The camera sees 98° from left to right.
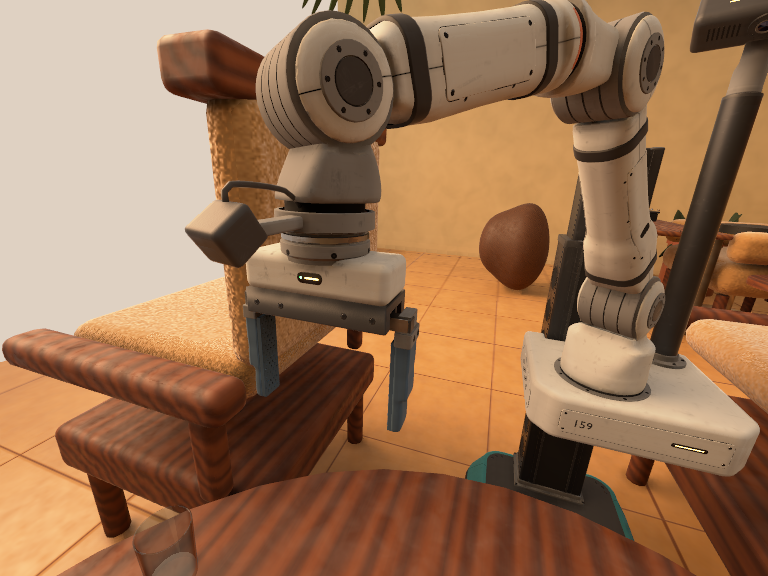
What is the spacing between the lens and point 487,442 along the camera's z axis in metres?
1.50

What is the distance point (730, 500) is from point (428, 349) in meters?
1.63

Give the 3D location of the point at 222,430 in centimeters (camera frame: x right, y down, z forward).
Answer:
(-33.6, 29.7, 69.5)

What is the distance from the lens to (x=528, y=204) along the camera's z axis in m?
3.42

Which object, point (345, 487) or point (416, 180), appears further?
point (416, 180)

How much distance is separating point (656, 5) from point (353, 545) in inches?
236.57

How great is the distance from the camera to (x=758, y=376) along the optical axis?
80.3 cm

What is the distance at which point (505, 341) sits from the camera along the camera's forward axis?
2494mm

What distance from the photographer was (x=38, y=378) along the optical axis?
185.9 cm

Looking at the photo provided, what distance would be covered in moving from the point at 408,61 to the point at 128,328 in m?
0.98

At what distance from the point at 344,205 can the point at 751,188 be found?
608.9cm

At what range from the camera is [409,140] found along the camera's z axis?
5242mm

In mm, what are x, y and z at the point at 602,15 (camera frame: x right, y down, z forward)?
(2689, -3354, 4107)

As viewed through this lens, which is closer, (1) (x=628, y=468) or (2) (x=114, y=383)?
(2) (x=114, y=383)

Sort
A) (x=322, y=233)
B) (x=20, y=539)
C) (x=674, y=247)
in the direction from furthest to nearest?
(x=674, y=247) → (x=20, y=539) → (x=322, y=233)

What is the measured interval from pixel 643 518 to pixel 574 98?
147.6 cm

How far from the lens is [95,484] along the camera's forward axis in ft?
3.26

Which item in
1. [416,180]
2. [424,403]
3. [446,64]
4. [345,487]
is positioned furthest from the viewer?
[416,180]

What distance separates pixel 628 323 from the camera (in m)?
0.57

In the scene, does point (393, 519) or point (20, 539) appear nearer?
point (393, 519)

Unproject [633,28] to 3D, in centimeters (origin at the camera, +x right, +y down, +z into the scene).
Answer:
(25.3, -26.4, 33.9)

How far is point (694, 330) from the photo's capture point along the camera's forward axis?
3.508 ft

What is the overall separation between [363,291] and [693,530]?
64.66 inches
